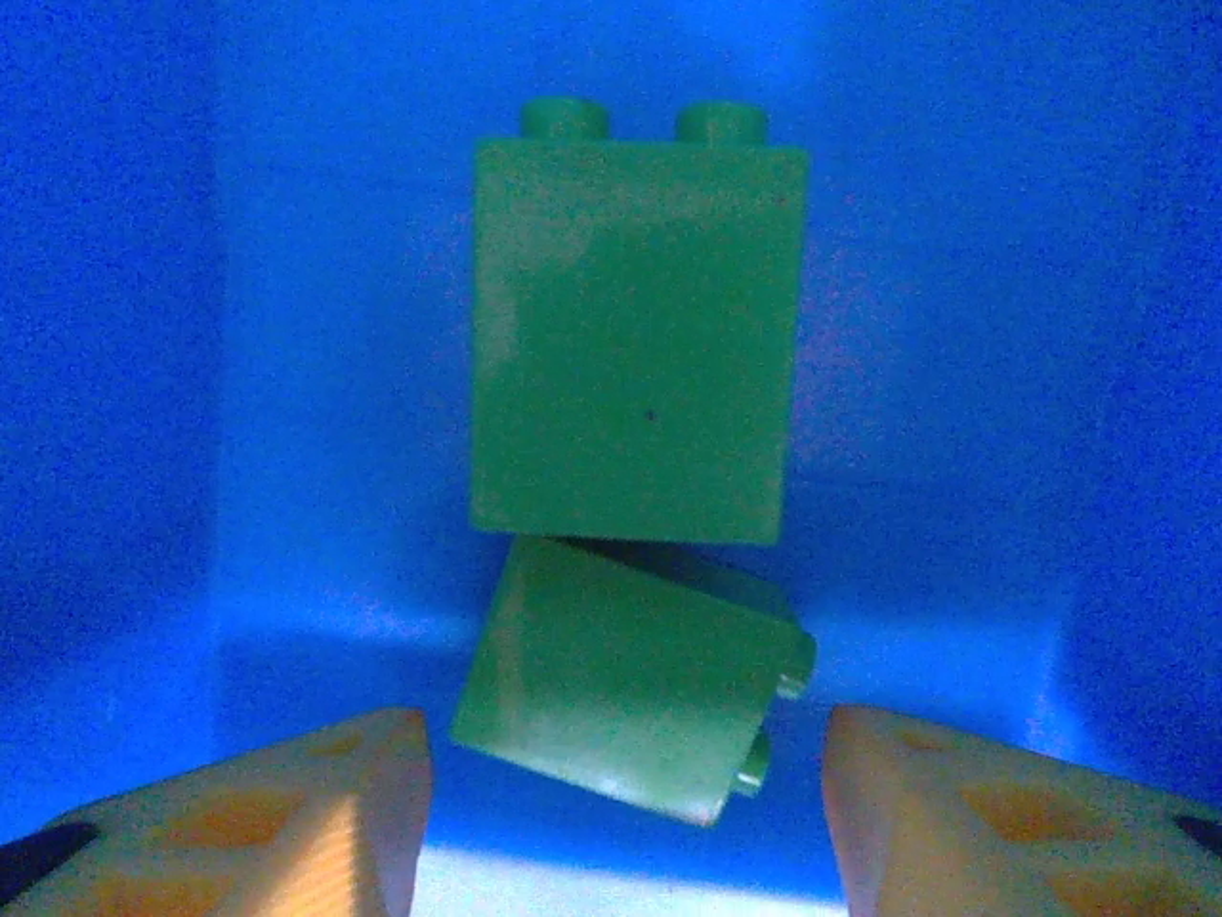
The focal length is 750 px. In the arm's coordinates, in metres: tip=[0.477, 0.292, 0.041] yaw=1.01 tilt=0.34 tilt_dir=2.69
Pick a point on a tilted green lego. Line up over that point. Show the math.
Tilted green lego: at (631, 681)
Spot straight below the gripper: (624, 743)
Gap right in the image ≈ 0.001 m
Gap up in the image ≈ 0.008 m
Image right, in the arm's axes = (cos(yaw), sin(yaw)) = (cos(1.01), sin(1.01)) = (0.532, 0.847)
Image up, in the arm's axes = (-sin(yaw), cos(yaw)) = (-0.847, 0.532)
Move = gap right × image right + gap up × image up = 0.001 × (0.532, 0.847) + 0.008 × (-0.847, 0.532) = (-0.006, 0.005) m
Goal = tip + move = (0.477, 0.292) + (-0.006, 0.005) = (0.471, 0.297) m
Length of the move = √((-0.006)² + 0.005²) = 0.008 m
Lined up already (within 0.02 m)? 0.008 < 0.02, so yes
